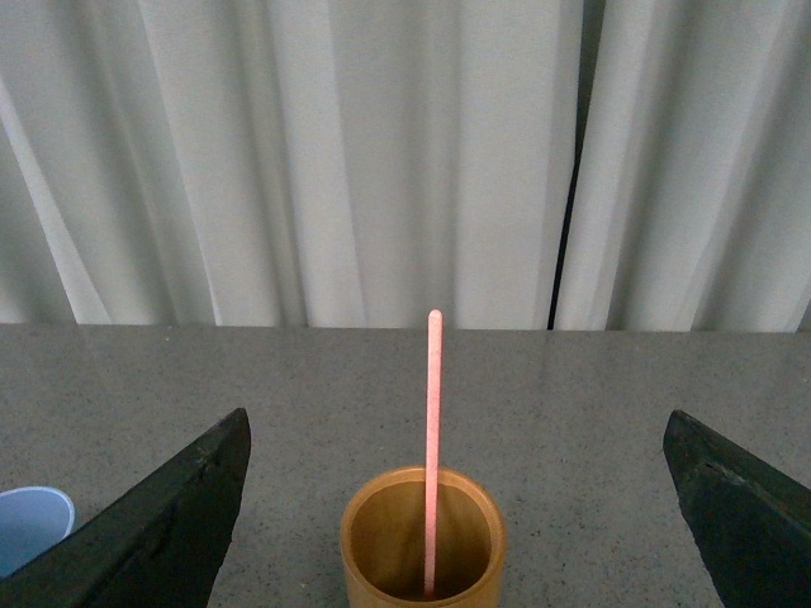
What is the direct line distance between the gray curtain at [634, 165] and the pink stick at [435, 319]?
around 40 centimeters
